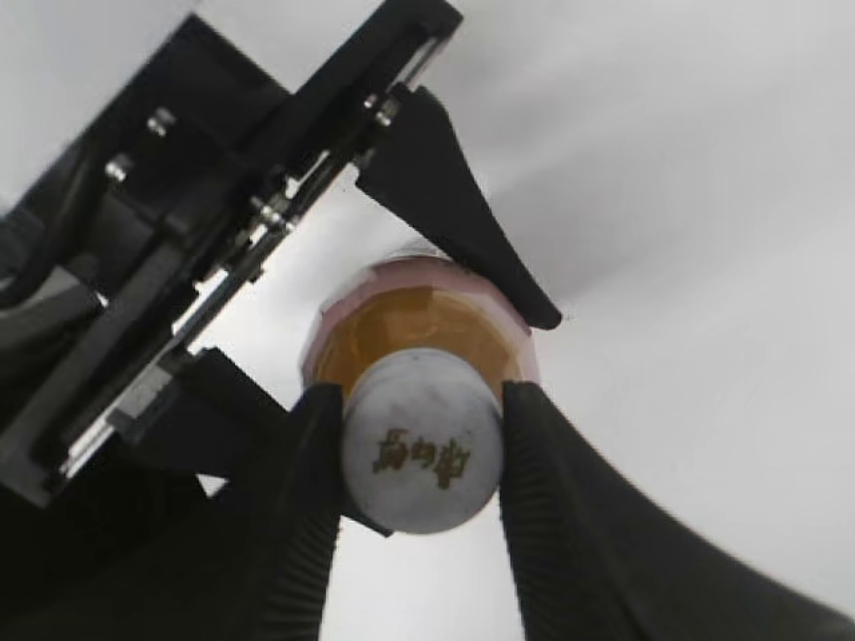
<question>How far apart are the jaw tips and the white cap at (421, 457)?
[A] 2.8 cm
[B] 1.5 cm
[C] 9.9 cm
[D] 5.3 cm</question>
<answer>[B]</answer>
